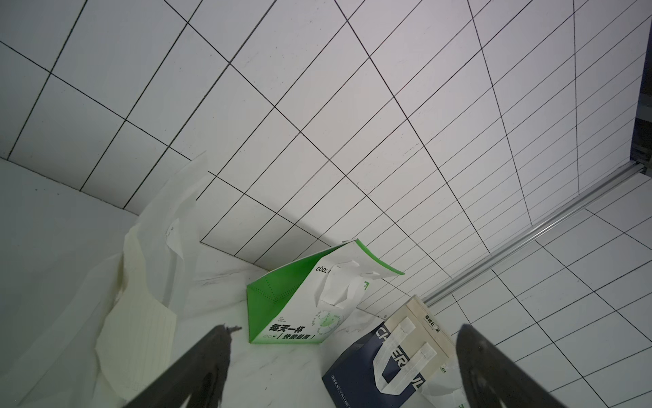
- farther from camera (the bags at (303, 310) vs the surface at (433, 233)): surface at (433, 233)
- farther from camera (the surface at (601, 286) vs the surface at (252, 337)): surface at (601, 286)
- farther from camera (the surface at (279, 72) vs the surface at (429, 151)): surface at (429, 151)
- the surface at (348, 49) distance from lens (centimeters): 36.0
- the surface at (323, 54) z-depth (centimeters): 35.6
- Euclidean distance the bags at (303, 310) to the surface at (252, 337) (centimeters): 10.1
